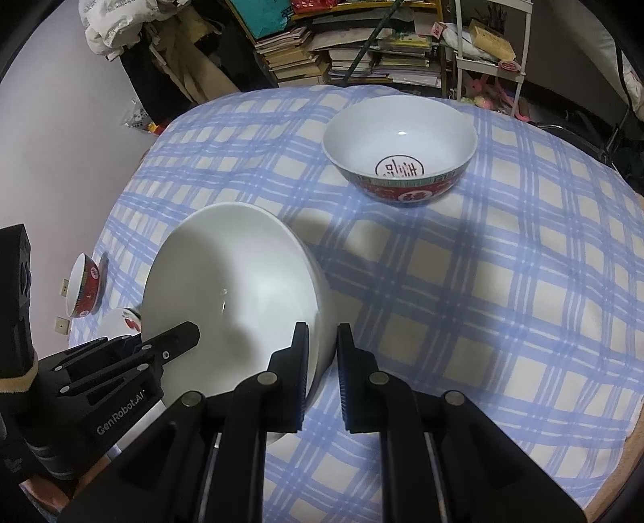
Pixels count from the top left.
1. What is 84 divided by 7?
12
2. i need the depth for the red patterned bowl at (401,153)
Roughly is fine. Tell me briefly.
Around 0.20 meters.
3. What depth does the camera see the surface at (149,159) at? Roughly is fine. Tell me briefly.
Roughly 0.38 meters from the viewpoint.
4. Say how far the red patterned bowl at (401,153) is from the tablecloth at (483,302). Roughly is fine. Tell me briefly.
approx 0.14 meters
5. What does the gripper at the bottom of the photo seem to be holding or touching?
Seemingly the rim of a large white bowl
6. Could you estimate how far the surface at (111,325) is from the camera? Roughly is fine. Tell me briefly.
Looks like 0.21 meters.
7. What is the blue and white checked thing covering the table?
It is a tablecloth.
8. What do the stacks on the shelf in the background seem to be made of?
They seem to be made of paper, like books or magazines.
